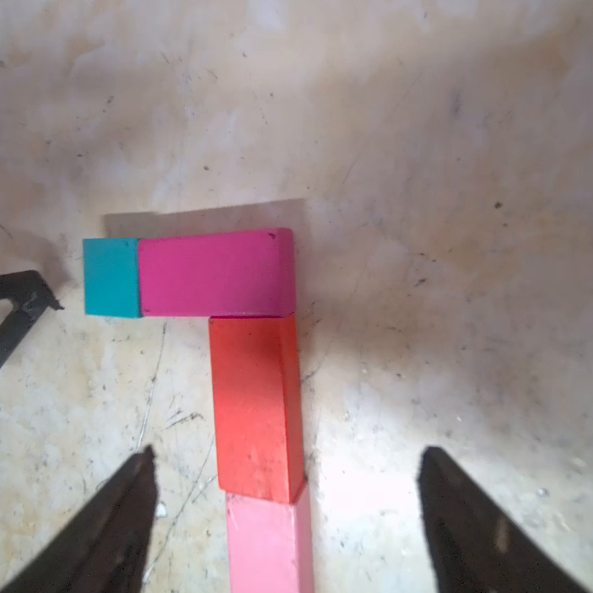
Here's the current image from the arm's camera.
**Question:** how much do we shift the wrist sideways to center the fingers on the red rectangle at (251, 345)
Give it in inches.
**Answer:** left 0.4

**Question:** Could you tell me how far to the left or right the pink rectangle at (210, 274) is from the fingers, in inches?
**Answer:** left 1.0

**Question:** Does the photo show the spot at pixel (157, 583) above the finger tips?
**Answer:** no

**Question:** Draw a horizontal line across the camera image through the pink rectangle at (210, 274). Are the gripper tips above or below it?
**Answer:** below

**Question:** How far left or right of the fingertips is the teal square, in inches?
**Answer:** left 2.7

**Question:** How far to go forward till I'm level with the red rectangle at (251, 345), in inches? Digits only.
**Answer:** 1.7

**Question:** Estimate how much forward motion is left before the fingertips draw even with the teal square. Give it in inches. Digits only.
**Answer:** 2.9

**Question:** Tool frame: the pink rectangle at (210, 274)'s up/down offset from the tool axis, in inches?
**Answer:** up 1.1

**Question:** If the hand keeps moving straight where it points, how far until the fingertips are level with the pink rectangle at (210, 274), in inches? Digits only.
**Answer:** 2.3

